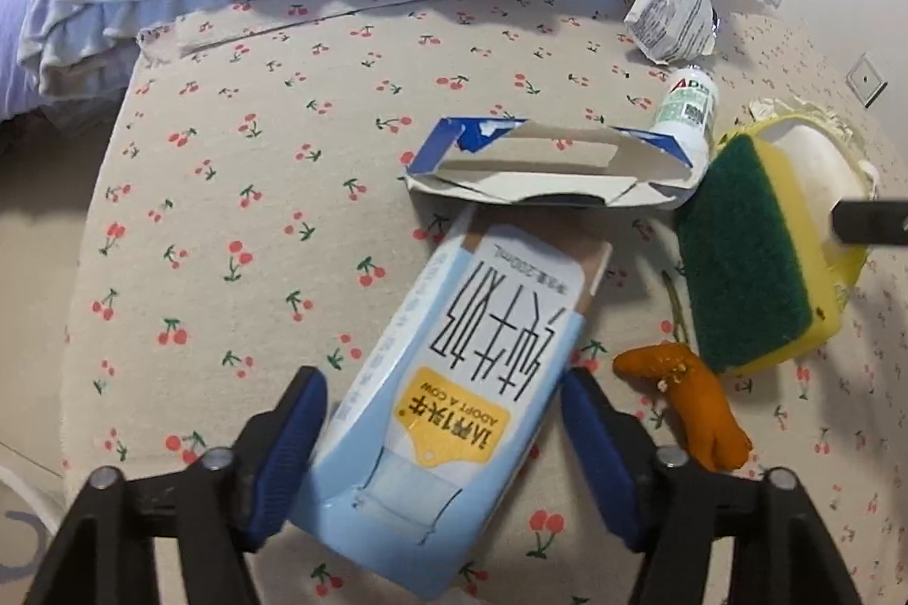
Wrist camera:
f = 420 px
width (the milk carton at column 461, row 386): 1.9 inches.
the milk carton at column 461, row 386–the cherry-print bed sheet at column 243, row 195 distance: 5.1 inches.
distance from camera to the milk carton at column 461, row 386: 4.2 inches.
